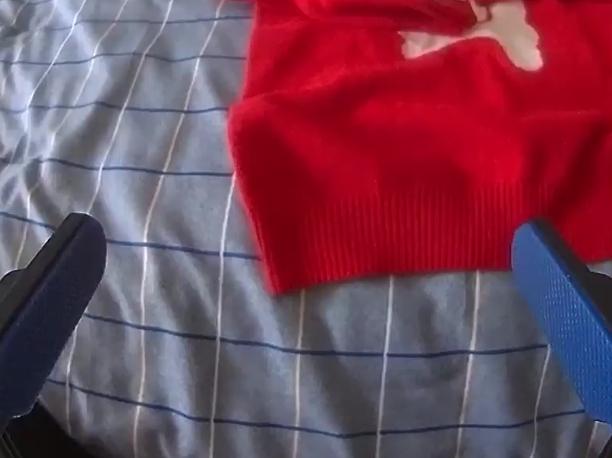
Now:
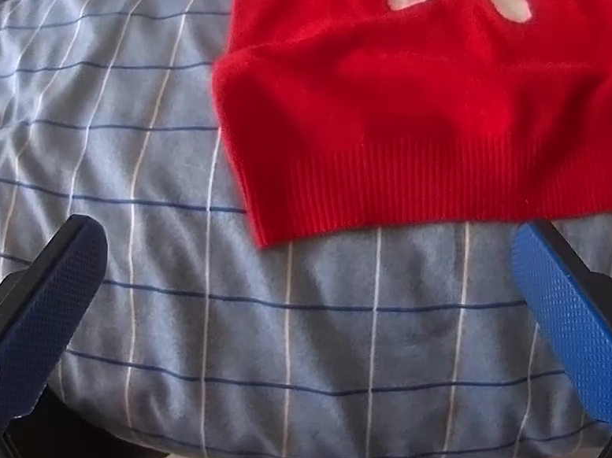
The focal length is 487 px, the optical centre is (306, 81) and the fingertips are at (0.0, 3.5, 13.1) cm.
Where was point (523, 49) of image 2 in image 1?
[535, 98]
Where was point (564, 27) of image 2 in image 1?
[575, 74]
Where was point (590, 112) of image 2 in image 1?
[601, 158]
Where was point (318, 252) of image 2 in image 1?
[331, 298]
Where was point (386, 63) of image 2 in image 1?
[400, 112]
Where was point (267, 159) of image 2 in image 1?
[281, 207]
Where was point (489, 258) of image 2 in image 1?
[499, 304]
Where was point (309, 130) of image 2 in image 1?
[324, 178]
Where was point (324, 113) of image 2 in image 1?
[339, 162]
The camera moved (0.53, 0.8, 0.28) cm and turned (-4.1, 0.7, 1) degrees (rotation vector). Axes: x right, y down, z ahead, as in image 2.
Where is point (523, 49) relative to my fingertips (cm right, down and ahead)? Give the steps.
Match in image 1: (535, 98)
Lens distortion: too large to triangulate
Estimated depth ~ 28.6 cm
Right of the camera ~ 13.7 cm
Down from the camera ~ -2.0 cm
Offset = (right, down, depth) - fingertips = (13.7, -2.0, 28.6) - (0.0, 3.5, 13.1) = (13.7, -5.5, 15.5) cm
Between the fingers? no
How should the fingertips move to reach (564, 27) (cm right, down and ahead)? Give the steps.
Match in image 1: (575, 74)
Lens distortion: too large to triangulate
Estimated depth ~ 29.8 cm
Right of the camera ~ 17.6 cm
Down from the camera ~ -3.7 cm
Offset = (right, down, depth) - fingertips = (17.6, -3.7, 29.8) - (0.0, 3.5, 13.1) = (17.6, -7.2, 16.7) cm
Between the fingers? no
